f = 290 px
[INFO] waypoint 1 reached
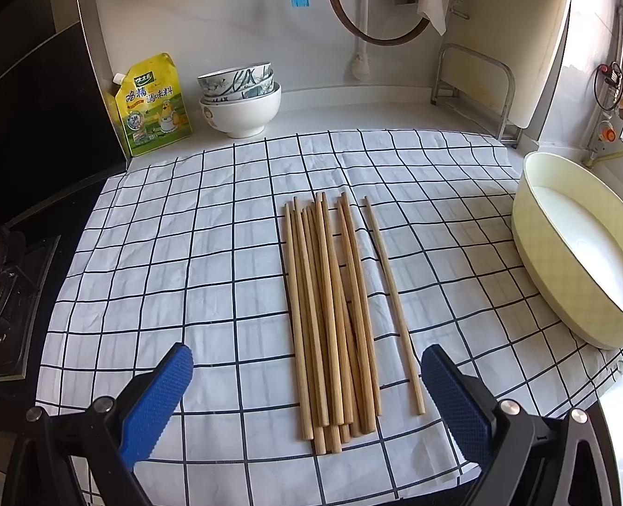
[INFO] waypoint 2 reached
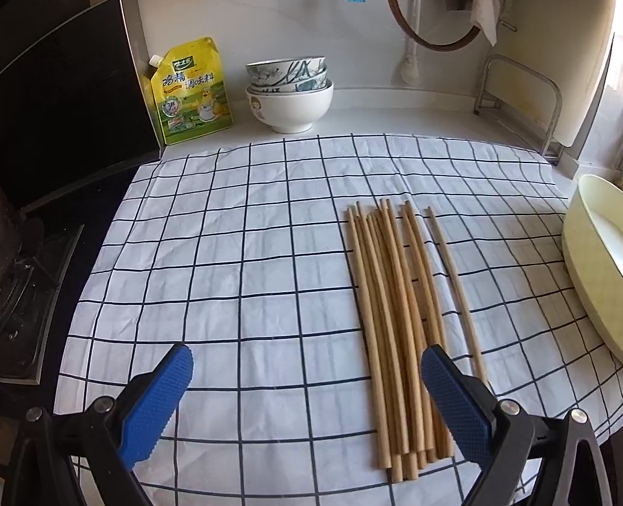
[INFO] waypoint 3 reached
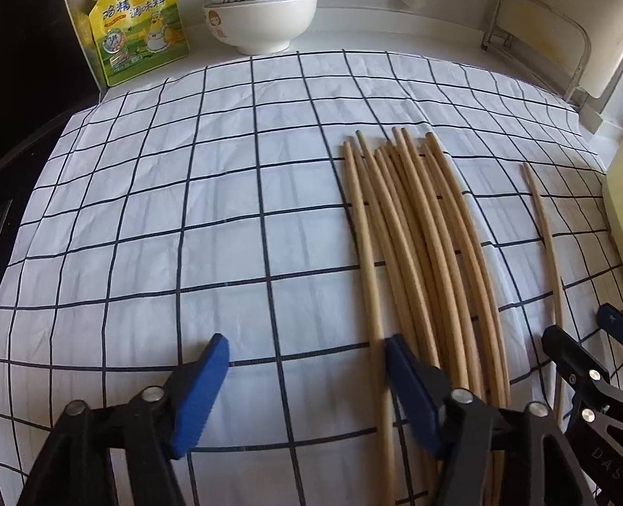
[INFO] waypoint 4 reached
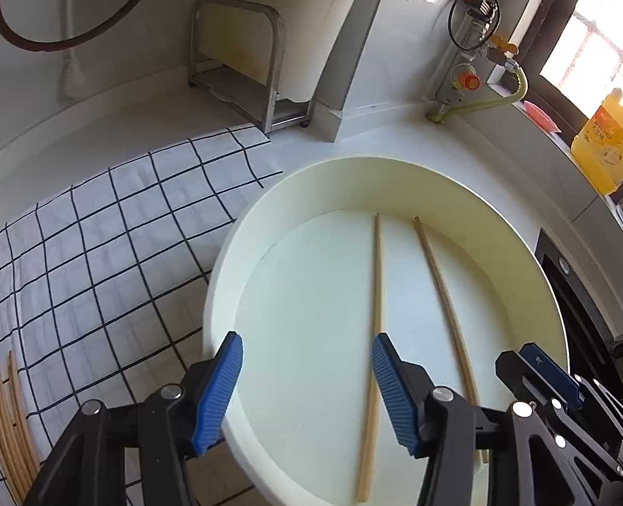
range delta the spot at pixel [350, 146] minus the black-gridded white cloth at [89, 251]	16.9 cm
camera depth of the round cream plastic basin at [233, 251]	14.9 cm
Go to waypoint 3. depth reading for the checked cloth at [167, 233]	14.9 cm
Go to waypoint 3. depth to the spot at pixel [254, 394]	10.9 cm
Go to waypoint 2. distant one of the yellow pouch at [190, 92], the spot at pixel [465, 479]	The yellow pouch at [190, 92]
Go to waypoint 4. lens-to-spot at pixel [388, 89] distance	36.9 cm
